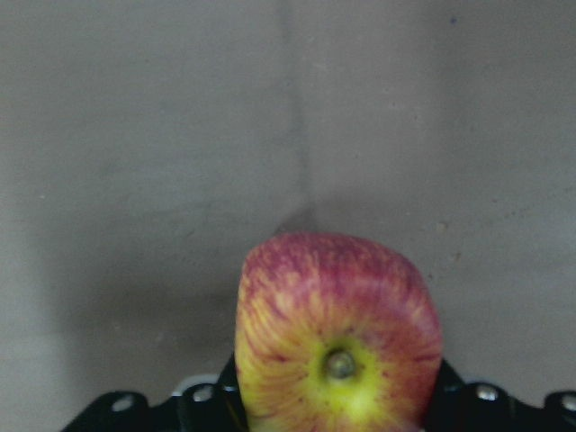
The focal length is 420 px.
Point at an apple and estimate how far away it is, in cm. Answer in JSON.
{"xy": [338, 341], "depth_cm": 11.1}
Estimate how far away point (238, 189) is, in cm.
16.5
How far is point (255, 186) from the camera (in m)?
0.165
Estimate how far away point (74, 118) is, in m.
0.161
